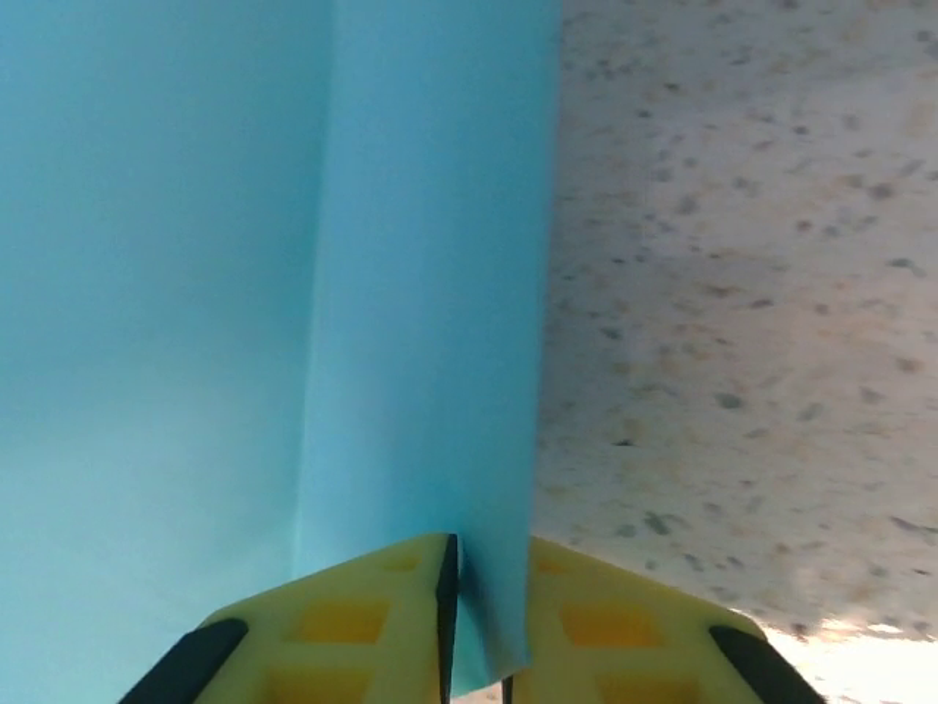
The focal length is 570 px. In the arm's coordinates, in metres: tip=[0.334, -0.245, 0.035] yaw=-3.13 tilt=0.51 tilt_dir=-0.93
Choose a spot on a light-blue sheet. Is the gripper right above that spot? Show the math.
Light-blue sheet: at (213, 365)
Spot straight below the gripper: (478, 558)
Gap right in the image ≈ -0.073 m
Gap up in the image ≈ 0.028 m
Image right, in the arm's axes = (cos(yaw), sin(yaw)) = (cos(-3.13), sin(-3.13)) = (-1.000, -0.012)
Image up, in the arm's axes = (-sin(yaw), cos(yaw)) = (0.012, -1.000)
Move = gap right * image right + gap up * image up = -0.073 * (-1.000, -0.012) + 0.028 * (0.012, -1.000) = (0.073, -0.027) m
Goal = tip + move = (0.334, -0.245) + (0.073, -0.027) = (0.407, -0.272) m
Distance to move = sqrt(0.073^2 + (-0.027)^2) = 0.078 m
Lined up (within 0.02 m)? 0.078 >= 0.02, so no
